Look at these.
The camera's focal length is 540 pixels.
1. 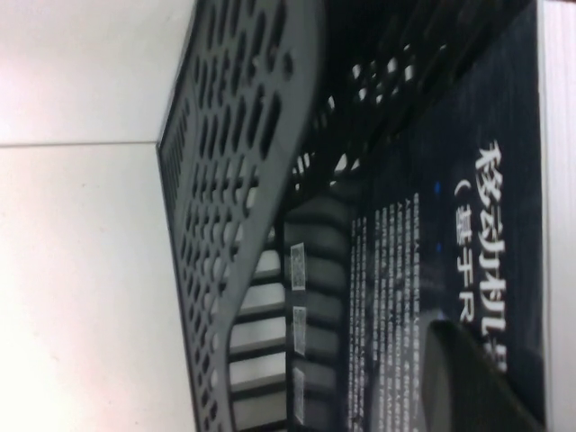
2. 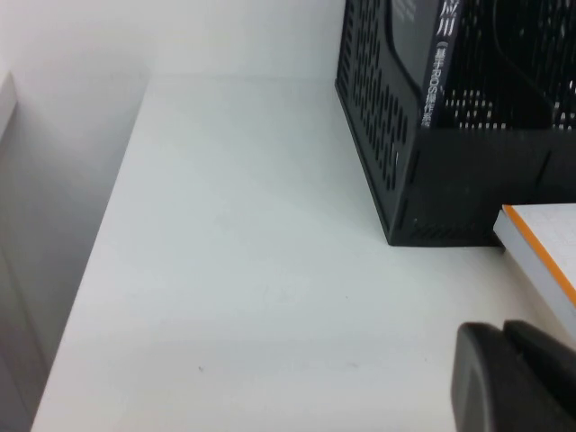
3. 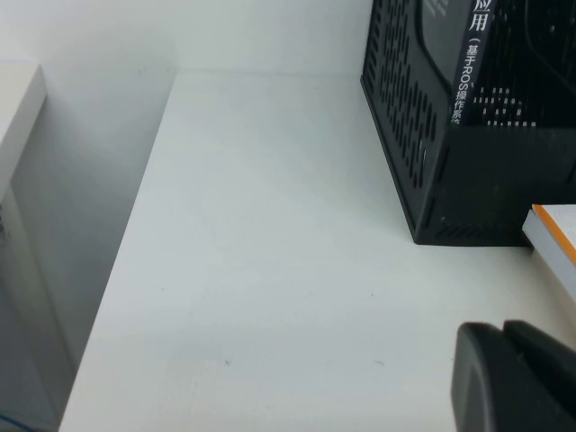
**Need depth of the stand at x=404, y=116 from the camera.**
about 16.3 in

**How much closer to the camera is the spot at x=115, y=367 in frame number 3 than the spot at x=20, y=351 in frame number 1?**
2.6 in

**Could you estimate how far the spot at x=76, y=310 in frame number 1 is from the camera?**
about 14.2 in

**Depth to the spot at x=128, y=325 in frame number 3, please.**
about 11.8 in

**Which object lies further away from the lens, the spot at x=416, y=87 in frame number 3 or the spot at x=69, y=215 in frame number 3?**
the spot at x=69, y=215 in frame number 3

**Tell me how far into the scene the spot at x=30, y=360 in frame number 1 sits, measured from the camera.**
about 13.5 in

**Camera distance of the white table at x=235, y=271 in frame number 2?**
about 13.6 in

